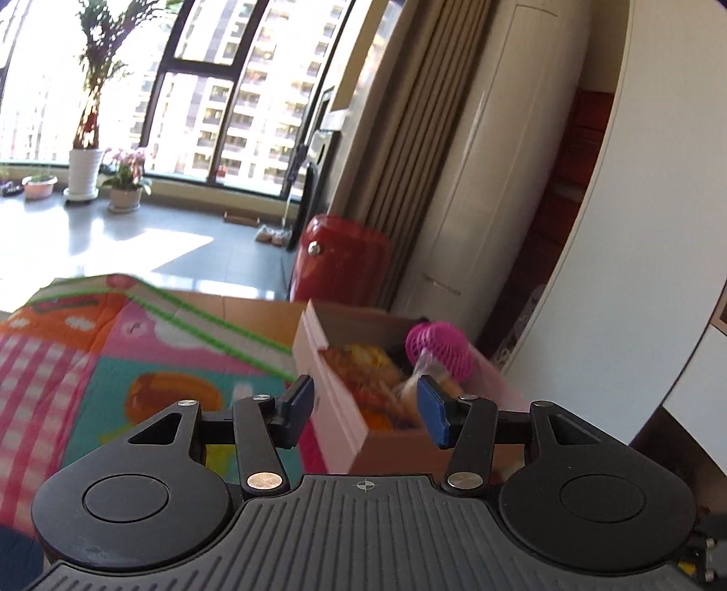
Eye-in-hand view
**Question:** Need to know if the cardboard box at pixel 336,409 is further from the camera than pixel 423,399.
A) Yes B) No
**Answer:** A) Yes

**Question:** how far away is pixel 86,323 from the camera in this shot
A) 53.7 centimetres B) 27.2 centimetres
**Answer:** B) 27.2 centimetres

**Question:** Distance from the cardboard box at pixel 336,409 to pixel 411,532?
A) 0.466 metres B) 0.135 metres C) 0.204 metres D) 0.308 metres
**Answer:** C) 0.204 metres

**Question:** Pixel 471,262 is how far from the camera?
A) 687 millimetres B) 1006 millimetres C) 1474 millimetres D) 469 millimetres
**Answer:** B) 1006 millimetres

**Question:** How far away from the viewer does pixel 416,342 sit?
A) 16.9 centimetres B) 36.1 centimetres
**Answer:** B) 36.1 centimetres

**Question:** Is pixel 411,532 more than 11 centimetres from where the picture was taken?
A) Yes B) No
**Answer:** B) No

